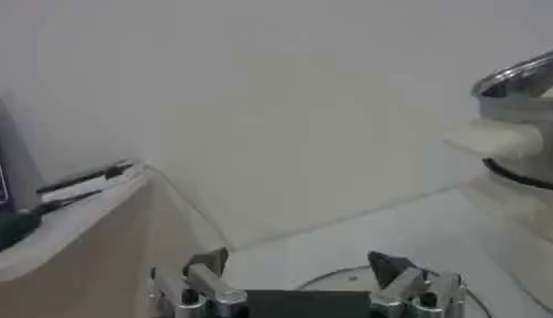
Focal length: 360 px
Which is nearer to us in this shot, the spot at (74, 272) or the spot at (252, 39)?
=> Going with the spot at (252, 39).
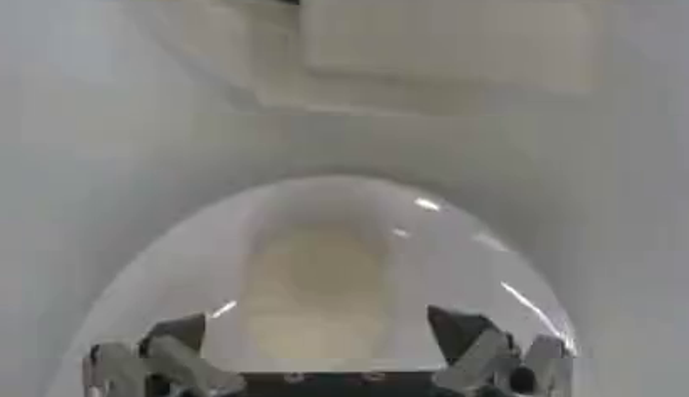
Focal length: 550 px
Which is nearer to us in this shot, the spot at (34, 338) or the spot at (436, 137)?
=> Going with the spot at (34, 338).
